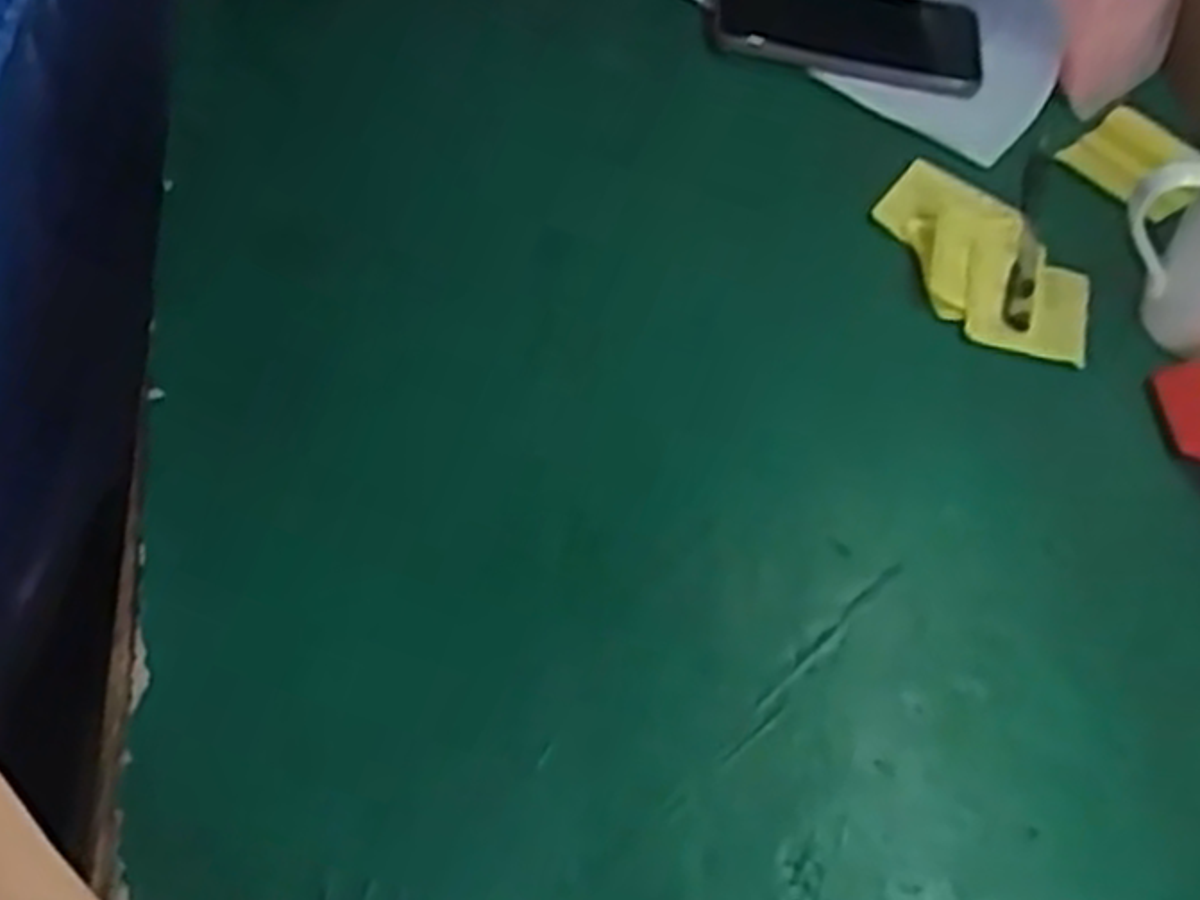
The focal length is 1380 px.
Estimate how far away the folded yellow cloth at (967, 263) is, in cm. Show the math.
Opposite edges: (895, 180), (1082, 366)
Physical size: about 13.8 cm
Size in pixels = sqrt((1082 - 895)^2 + (366 - 180)^2) = 264 px
Distance = focal length * physical size / size in pixels = 1380 * 13.8 / 264 = 72.1 cm
